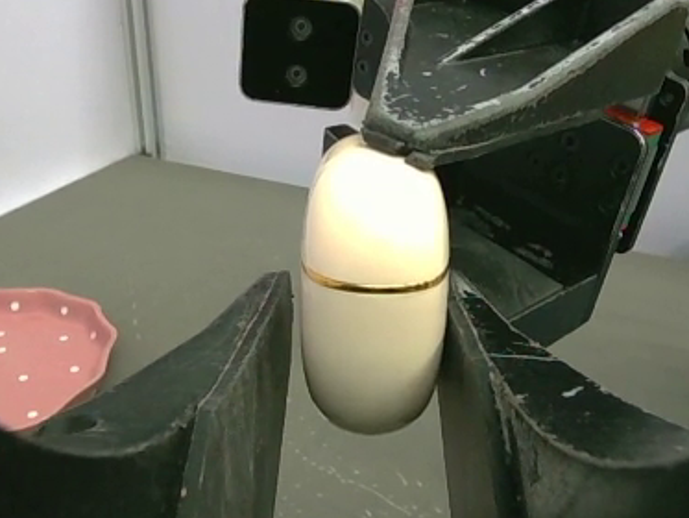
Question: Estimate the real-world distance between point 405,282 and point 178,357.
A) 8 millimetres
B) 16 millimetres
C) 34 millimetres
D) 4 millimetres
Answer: C

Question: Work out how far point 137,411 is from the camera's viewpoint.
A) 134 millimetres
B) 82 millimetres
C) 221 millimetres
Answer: B

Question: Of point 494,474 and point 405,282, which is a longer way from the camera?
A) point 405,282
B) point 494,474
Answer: A

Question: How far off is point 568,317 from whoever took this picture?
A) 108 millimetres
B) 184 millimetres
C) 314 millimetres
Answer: B

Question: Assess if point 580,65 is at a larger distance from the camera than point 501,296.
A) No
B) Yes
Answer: A

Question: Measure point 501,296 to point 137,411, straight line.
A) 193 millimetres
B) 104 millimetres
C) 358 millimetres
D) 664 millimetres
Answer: B

